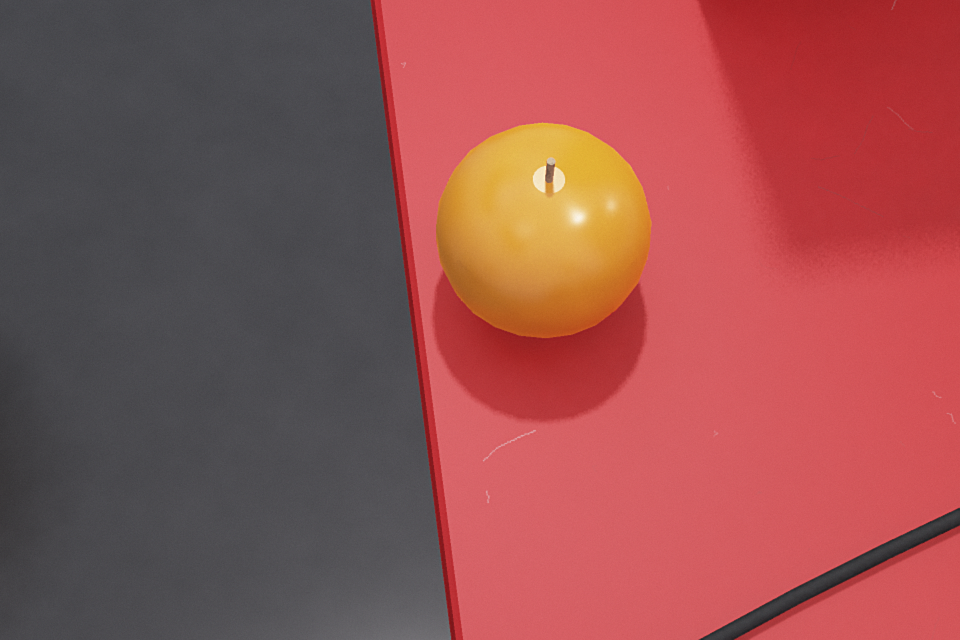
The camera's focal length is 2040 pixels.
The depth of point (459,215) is sixty centimetres.
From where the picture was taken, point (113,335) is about one hundred fifty centimetres away.
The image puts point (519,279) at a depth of sixty centimetres.
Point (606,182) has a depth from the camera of sixty centimetres.
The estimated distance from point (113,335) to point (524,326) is ninety-three centimetres.
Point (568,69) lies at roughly sixty-nine centimetres from the camera.
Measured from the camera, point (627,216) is sixty centimetres away.
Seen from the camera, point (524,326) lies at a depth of sixty-one centimetres.
